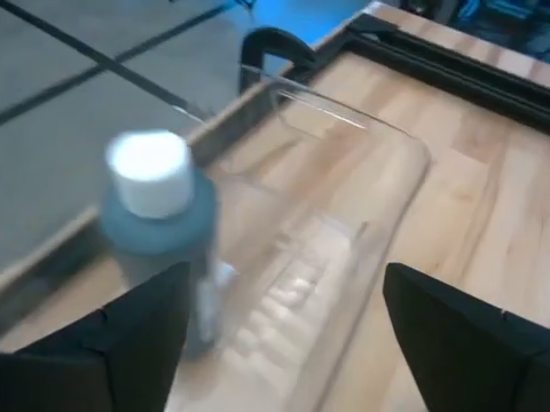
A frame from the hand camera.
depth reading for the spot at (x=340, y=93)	0.457 m
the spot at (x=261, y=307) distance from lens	0.272 m
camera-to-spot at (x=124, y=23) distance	2.156 m
